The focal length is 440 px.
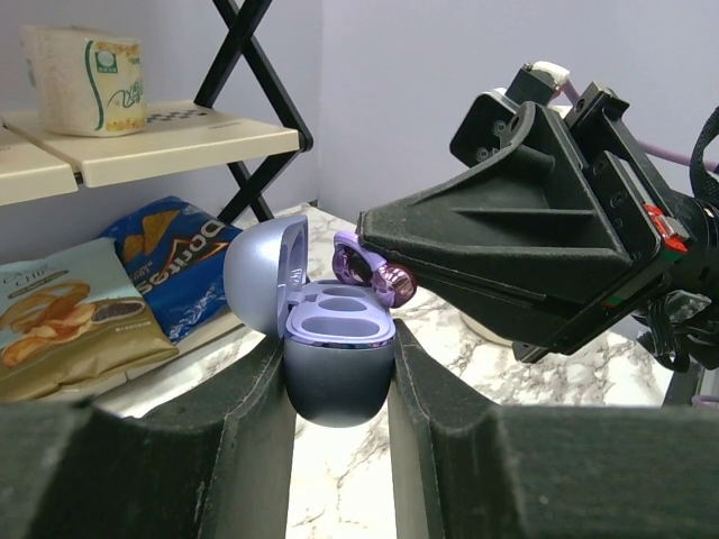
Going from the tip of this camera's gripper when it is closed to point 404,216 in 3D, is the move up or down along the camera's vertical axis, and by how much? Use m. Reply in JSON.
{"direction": "up", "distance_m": 0.037}

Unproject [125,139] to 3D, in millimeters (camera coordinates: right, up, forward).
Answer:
(-241, 137, 443)

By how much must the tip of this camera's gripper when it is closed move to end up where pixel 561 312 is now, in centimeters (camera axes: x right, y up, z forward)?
(7.5, 0.6, 0.3)

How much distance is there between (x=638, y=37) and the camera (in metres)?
0.519

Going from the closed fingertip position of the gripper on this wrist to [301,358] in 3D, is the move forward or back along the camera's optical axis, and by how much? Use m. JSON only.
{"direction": "back", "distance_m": 0.041}

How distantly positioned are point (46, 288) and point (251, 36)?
373 mm

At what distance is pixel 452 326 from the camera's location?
0.589 m

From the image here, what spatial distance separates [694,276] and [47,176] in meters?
0.414

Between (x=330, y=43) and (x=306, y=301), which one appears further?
(x=330, y=43)

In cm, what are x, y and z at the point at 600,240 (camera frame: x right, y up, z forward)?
(7.8, 1.1, 14.3)

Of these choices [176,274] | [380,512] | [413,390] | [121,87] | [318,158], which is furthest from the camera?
[318,158]

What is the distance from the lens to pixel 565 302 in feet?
0.495

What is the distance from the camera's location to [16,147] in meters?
0.384

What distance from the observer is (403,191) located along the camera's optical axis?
2.699 ft

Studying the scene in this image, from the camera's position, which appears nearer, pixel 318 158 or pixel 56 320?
pixel 56 320

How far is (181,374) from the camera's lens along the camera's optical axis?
96 mm

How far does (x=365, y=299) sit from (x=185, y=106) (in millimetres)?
599

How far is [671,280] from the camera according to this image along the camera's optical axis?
169mm

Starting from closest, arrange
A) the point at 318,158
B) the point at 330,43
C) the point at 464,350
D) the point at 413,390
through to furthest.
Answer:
1. the point at 413,390
2. the point at 464,350
3. the point at 330,43
4. the point at 318,158

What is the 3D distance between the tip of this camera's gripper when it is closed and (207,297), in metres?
0.393

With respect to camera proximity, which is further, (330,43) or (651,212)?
(330,43)

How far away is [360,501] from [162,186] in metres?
0.555

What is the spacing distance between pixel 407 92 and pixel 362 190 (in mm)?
215

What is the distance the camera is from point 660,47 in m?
0.510

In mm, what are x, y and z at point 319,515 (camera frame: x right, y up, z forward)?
(-35, -195, 352)

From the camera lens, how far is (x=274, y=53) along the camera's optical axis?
30.20 inches

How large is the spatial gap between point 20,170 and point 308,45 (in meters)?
0.614
